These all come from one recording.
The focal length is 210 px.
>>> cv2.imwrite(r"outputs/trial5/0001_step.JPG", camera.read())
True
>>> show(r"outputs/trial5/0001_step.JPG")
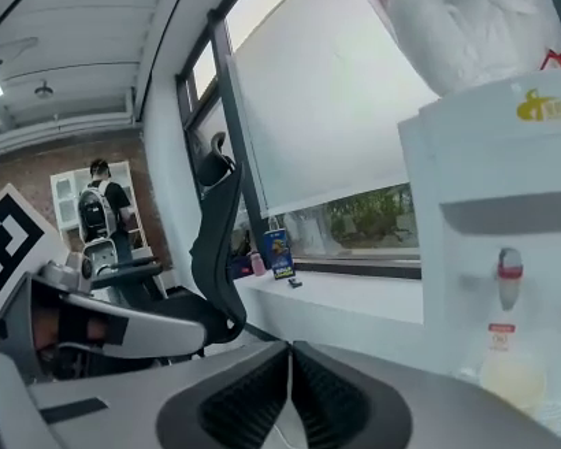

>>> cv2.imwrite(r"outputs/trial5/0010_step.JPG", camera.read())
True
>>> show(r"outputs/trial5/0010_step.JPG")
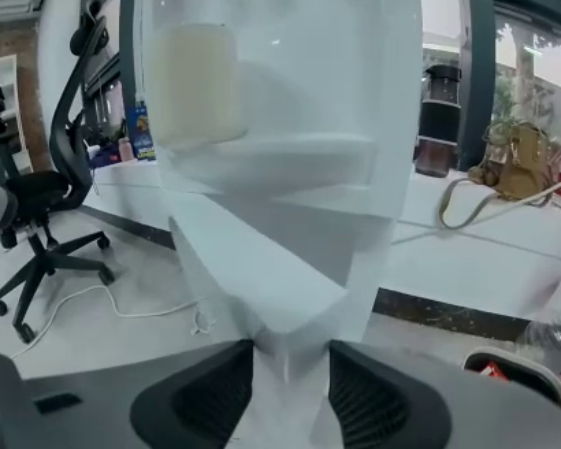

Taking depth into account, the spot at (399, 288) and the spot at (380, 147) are 46.7 centimetres apart.
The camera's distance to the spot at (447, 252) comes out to 38.5 centimetres.
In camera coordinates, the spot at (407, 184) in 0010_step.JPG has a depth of 13.8 centimetres.
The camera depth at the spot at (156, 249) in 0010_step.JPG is 87.9 centimetres.
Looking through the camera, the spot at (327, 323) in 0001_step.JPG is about 73.7 centimetres away.
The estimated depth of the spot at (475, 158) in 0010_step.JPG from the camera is 43.9 centimetres.
